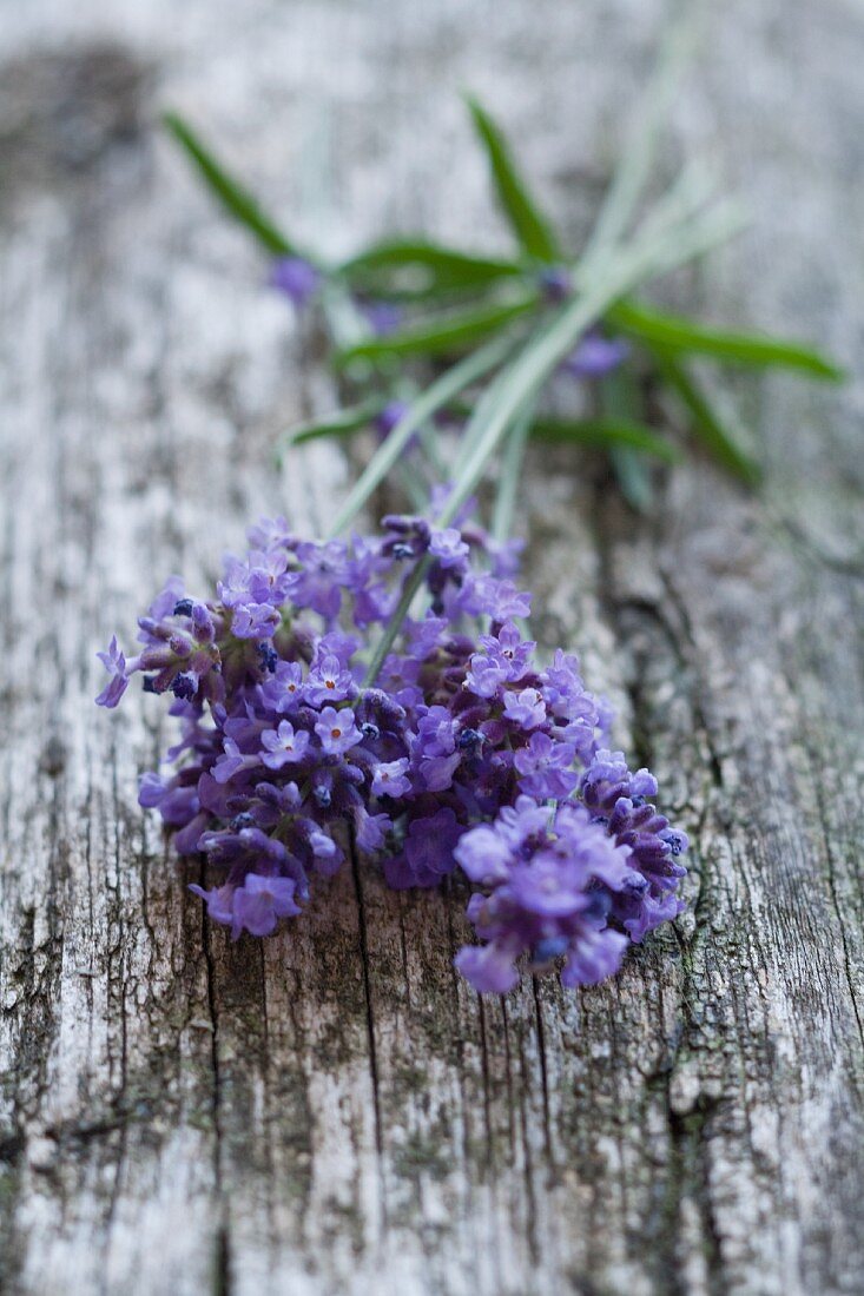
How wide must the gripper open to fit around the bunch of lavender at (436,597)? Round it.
9 centimetres
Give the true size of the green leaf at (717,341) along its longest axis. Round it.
5 centimetres
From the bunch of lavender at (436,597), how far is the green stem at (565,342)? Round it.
10 centimetres
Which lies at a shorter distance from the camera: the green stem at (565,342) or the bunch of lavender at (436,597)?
The bunch of lavender
